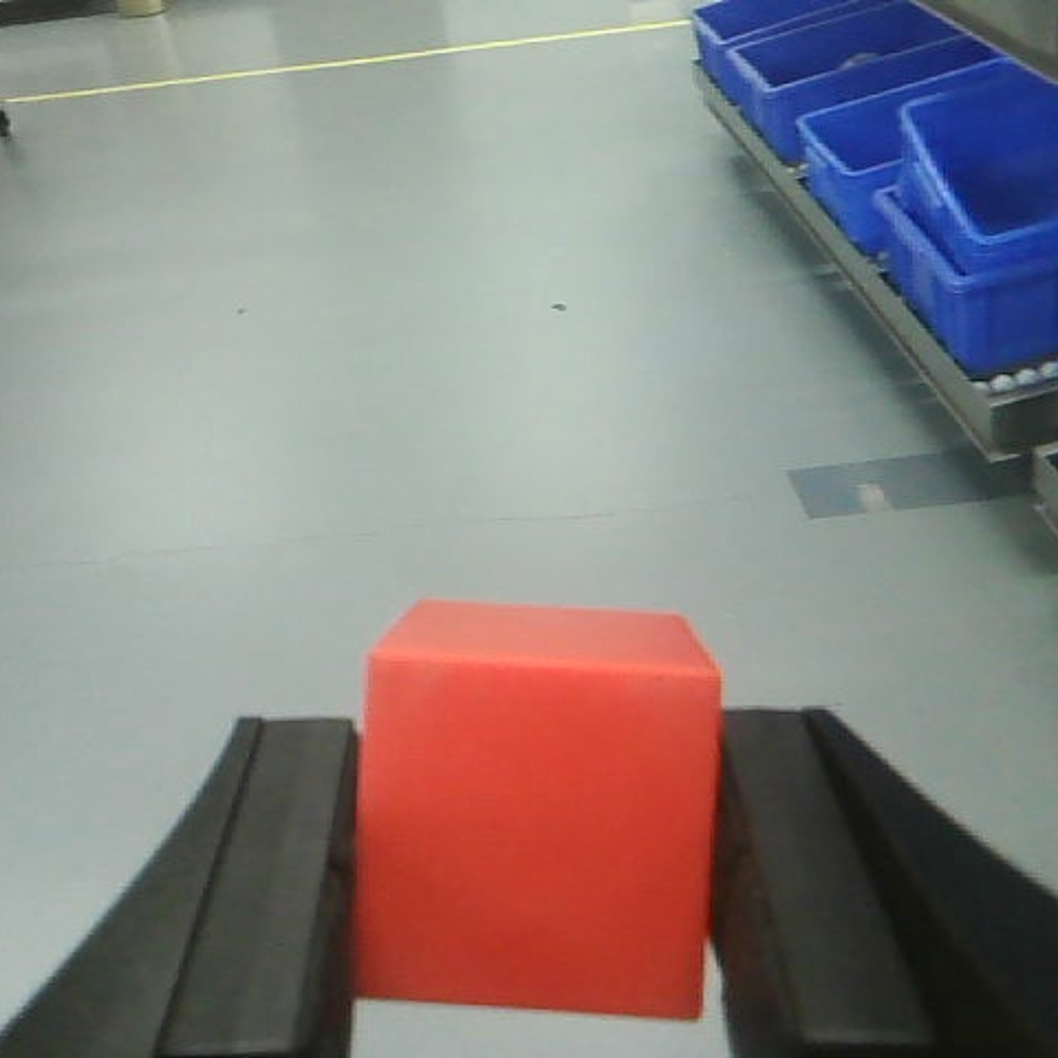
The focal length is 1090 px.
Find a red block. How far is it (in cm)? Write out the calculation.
Position in the image: (538, 754)
Endpoints: (523, 1005), (549, 609)
Size in pixels = sqrt((549 - 523)^2 + (1005 - 609)^2) = 397 px
Real size ≈ 4.2 cm
Distance = focal length * real size / size in pixels = 1090 * 4.2 / 397 = 11.5 cm
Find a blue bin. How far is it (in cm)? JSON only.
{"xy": [1008, 318], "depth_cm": 144.1}
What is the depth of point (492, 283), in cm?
233.8
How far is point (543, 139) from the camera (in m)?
2.994
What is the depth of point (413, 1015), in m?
1.129
